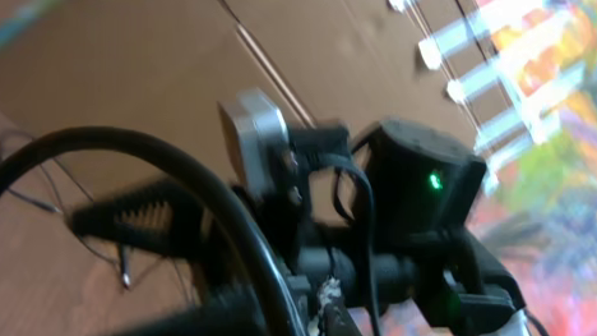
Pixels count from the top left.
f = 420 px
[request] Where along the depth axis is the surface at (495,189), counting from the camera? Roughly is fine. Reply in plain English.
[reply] The distance between the camera and the surface at (495,189) comes out to 103 cm.
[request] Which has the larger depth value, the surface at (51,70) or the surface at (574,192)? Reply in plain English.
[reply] Comparing the surface at (574,192) and the surface at (51,70), the more distant object is the surface at (574,192).
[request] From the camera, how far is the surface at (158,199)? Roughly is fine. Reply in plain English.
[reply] The photo places the surface at (158,199) at a depth of 25 cm.
